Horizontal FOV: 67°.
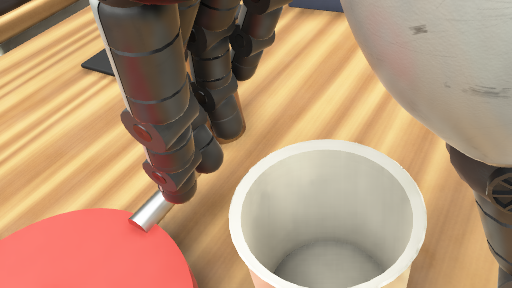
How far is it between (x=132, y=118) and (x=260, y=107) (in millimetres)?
276

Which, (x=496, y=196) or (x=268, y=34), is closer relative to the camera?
(x=496, y=196)

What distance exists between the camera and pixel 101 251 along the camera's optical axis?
284mm

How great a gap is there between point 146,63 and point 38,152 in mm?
379

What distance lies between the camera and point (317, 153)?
0.24 m

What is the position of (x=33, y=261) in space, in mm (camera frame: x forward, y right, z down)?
(288, -167, 88)

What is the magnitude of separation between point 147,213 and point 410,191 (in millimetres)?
189

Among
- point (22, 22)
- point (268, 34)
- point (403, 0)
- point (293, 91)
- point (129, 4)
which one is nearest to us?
point (403, 0)

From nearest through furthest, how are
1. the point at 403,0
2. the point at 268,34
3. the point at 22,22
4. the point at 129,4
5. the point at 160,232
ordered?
the point at 403,0 < the point at 129,4 < the point at 268,34 < the point at 160,232 < the point at 22,22

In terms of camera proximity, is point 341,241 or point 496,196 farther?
point 341,241

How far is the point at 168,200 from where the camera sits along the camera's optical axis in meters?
0.24

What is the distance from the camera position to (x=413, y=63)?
0.07 m

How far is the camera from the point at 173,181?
0.702 ft

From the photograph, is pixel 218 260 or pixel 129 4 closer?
pixel 129 4

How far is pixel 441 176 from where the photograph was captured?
1.092 ft

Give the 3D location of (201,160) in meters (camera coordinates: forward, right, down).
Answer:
(0.256, -0.036, 0.011)

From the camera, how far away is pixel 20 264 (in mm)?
288

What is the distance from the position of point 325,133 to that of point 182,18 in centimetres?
24.8

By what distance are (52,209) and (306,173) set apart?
0.27 m

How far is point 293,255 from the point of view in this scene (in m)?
0.30

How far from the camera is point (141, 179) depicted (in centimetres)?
39.1

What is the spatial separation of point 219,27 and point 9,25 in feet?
2.43

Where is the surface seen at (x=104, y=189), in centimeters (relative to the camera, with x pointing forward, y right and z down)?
(39.0, -15.4, 4.6)
